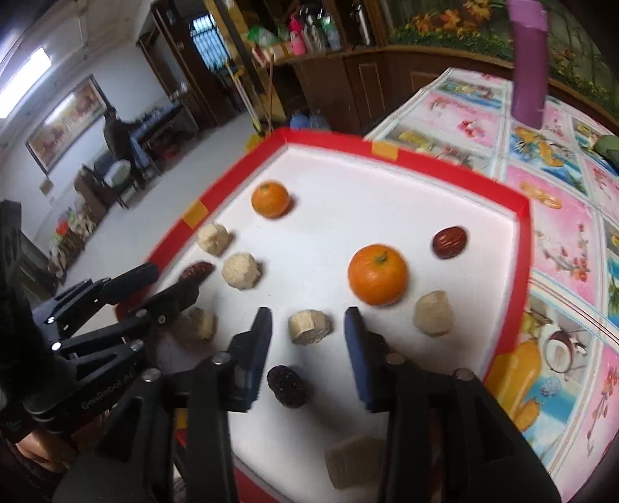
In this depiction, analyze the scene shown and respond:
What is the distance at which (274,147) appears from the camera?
252mm

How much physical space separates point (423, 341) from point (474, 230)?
3.80 inches

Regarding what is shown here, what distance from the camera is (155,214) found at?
212.4 centimetres

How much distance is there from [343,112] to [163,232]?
174.6cm

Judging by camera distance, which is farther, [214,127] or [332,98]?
[214,127]

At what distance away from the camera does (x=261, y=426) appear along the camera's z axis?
11.4 cm

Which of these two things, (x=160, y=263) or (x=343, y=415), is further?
(x=160, y=263)

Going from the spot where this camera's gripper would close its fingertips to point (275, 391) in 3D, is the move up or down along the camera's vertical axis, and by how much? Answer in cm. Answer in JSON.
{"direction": "down", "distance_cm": 3.8}

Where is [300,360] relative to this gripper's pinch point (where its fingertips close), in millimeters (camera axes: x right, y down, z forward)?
(-5, 26, 3)

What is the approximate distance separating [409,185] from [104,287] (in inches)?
10.31

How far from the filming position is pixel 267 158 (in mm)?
252

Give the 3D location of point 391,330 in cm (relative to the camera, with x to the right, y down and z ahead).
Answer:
(5.0, 4.4, 12.8)

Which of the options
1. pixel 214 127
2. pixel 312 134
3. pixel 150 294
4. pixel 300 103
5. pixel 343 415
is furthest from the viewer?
pixel 214 127

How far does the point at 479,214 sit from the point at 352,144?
0.132m

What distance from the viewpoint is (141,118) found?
2.958 m

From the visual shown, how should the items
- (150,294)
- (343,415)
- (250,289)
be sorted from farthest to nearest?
1. (150,294)
2. (250,289)
3. (343,415)

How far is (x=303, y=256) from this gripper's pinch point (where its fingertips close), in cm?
5.7

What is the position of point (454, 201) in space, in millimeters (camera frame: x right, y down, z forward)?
(123, -45, 166)

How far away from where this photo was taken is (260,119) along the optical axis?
202.2 centimetres

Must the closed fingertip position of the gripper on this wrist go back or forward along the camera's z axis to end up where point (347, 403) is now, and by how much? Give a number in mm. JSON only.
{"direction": "back", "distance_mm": 18}

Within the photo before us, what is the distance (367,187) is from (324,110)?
1.554m

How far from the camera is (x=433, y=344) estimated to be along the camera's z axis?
0.117 meters

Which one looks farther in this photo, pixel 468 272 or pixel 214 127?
pixel 214 127

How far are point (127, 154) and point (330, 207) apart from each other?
11.728 feet

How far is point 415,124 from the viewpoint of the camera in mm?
249

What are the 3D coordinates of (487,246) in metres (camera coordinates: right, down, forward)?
(0.134, -0.007, 0.139)

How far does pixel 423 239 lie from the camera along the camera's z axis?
156mm
